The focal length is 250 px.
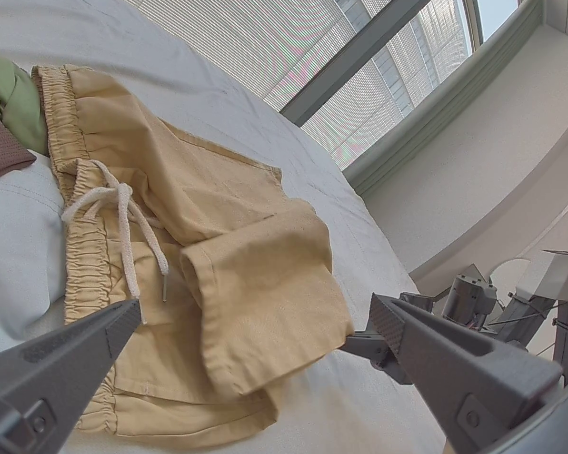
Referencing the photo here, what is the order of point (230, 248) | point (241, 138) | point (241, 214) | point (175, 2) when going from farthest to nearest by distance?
point (175, 2), point (241, 138), point (241, 214), point (230, 248)

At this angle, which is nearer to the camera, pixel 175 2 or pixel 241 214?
pixel 241 214

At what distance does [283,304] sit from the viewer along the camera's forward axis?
0.235 metres

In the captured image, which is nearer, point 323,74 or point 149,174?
point 149,174

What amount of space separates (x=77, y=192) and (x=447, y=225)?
2083 millimetres

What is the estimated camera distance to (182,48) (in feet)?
2.119

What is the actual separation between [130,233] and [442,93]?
1909 millimetres

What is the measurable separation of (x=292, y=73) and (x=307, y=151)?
47.7 cm

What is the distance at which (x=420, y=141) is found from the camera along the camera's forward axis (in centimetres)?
162.9

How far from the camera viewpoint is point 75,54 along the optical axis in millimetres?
214

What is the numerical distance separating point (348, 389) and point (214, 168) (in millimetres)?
371

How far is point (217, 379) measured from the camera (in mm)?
162

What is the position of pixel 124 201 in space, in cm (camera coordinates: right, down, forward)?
(-10.9, -1.5, 14.8)

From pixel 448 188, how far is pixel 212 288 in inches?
79.15

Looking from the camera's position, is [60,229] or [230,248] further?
[230,248]

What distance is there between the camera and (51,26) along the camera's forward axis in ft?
0.624

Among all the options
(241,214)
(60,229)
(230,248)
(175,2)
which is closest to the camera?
(60,229)

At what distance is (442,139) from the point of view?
5.480ft

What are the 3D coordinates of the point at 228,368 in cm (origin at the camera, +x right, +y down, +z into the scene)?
(-3.8, 10.6, 17.1)

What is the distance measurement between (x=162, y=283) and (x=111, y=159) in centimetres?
11.1

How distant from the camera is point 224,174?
0.372 meters

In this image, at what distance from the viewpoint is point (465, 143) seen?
160.1 cm

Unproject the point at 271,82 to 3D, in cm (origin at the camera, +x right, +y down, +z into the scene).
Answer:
(-4.8, -73.9, 112.7)
